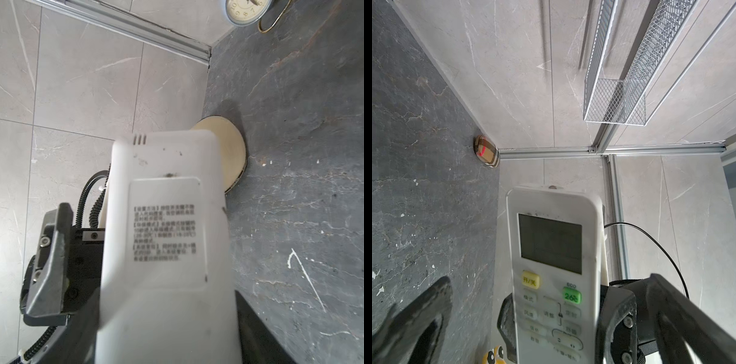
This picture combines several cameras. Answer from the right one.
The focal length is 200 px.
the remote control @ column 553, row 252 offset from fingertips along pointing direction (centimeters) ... 2.0
